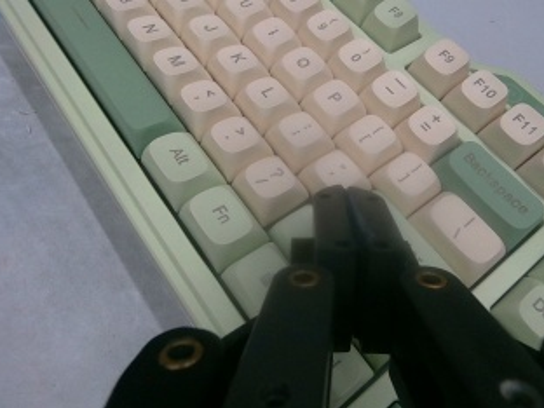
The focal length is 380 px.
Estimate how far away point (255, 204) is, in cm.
11.2
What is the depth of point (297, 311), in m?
0.064
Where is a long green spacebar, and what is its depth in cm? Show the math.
Pixel: (135, 107)
Edge pixels: (85, 81), (127, 52)
Span in pixels = √((127 − 85)² + (81 − 52)²) = 51 px
True span ≈ 1.7 cm
Distance = focal length × true span / span in pixels = 380 × 1.7 / 51 = 12.7 cm
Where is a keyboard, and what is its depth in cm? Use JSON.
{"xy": [241, 103], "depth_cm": 13.0}
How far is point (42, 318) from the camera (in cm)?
11.3
